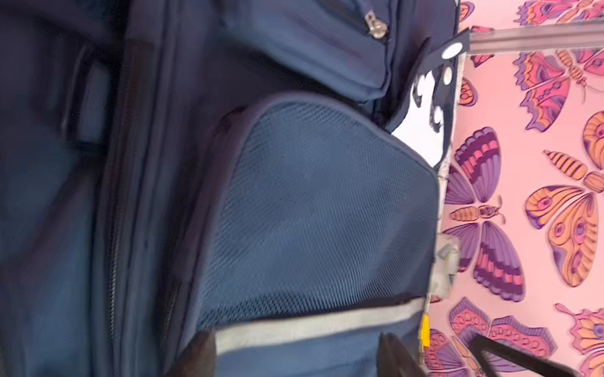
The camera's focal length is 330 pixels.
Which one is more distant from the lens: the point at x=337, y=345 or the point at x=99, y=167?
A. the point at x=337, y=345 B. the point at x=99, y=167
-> A. the point at x=337, y=345
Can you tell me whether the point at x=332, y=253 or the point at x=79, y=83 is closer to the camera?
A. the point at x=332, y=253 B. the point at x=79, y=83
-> B. the point at x=79, y=83
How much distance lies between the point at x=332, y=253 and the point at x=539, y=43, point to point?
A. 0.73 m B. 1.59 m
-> A. 0.73 m
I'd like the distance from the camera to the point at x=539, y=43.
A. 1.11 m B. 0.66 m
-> B. 0.66 m
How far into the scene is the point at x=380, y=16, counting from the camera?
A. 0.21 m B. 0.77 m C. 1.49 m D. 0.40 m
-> A. 0.21 m
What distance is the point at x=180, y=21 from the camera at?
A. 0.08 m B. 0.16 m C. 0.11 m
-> C. 0.11 m
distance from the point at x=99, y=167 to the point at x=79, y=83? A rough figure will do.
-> 0.03 m
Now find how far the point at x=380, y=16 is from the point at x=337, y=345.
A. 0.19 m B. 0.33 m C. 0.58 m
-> A. 0.19 m
